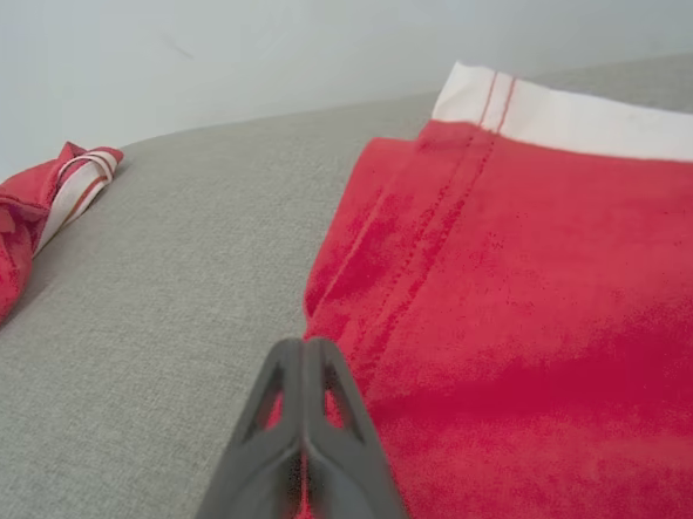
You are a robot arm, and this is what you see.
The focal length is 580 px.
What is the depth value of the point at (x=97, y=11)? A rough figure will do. I'd say 24 in.
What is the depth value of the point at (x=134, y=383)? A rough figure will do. I'd say 9 in.
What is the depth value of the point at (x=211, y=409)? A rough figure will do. I'd say 8 in.
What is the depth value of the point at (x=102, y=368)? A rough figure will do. I'd say 10 in.
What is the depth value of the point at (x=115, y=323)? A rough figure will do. I'd say 11 in.
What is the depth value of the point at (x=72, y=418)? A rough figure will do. I'd say 9 in.
